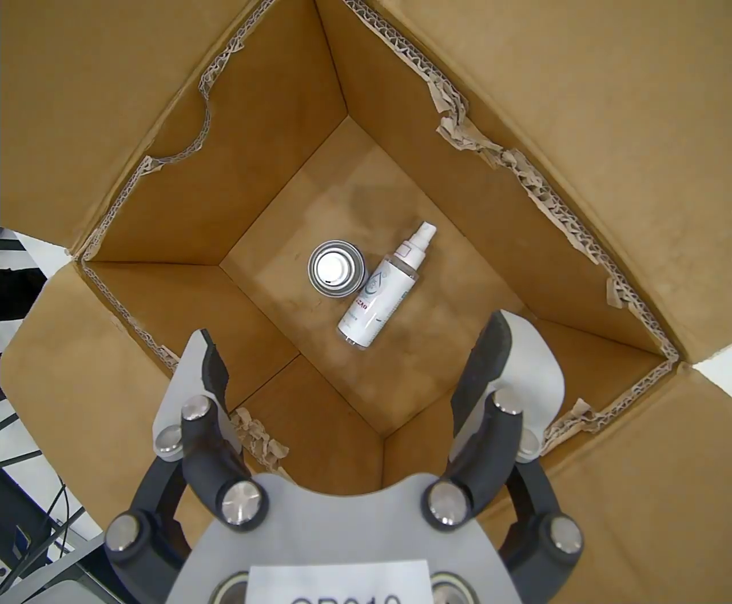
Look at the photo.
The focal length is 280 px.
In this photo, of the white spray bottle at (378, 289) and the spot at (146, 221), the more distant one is the white spray bottle at (378, 289).
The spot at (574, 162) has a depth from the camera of 0.12 m.
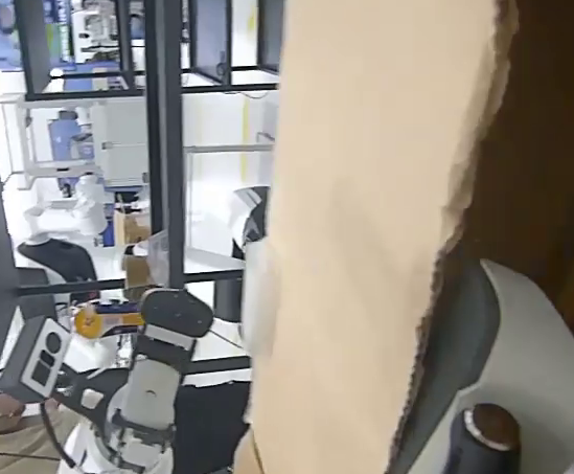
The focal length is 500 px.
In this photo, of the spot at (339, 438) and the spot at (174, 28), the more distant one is the spot at (174, 28).
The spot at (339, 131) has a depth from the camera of 0.13 m.
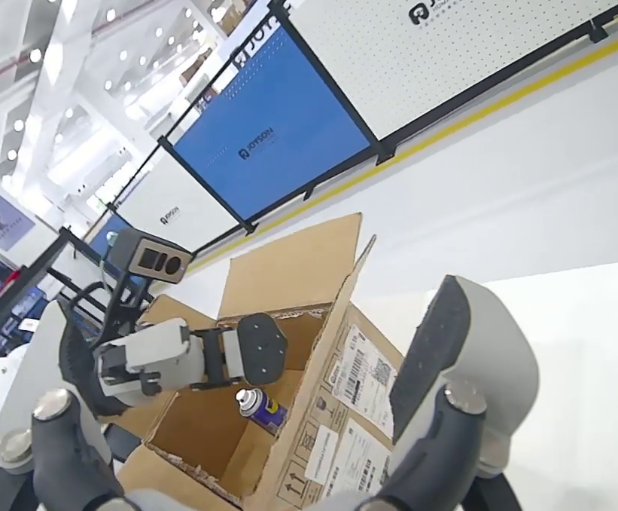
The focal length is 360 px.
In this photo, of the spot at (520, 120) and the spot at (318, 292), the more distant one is the spot at (520, 120).
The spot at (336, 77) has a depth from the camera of 2.31 m.
